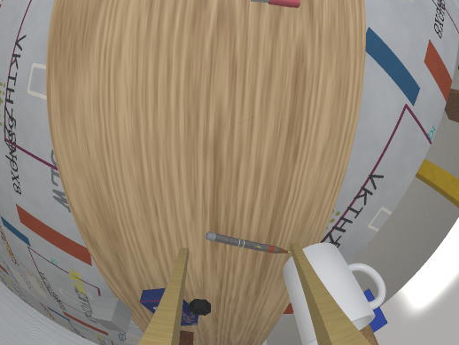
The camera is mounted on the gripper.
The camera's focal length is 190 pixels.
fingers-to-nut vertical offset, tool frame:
down: 13 cm
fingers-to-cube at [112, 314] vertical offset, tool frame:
down: 16 cm
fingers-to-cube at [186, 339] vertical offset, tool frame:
down: 27 cm
